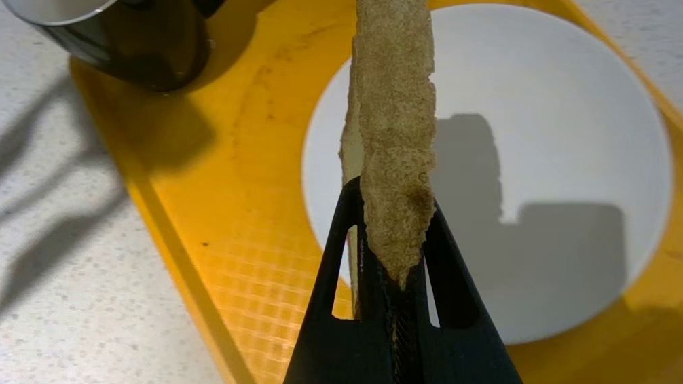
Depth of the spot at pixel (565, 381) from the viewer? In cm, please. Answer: About 22.6 centimeters.
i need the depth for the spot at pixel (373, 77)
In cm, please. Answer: It's 8.0 centimeters away.
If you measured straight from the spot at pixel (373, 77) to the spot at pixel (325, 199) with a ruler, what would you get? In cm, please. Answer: I'd say 17.8 centimeters.
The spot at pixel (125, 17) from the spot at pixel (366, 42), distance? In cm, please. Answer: Just about 19.0 centimeters.
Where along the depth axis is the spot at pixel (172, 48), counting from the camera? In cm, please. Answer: It's 26.5 centimeters away.
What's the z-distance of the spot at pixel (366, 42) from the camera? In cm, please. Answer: I'd estimate 8.5 centimeters.
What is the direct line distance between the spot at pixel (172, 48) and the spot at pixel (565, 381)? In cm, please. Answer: Somewhere around 28.9 centimeters.
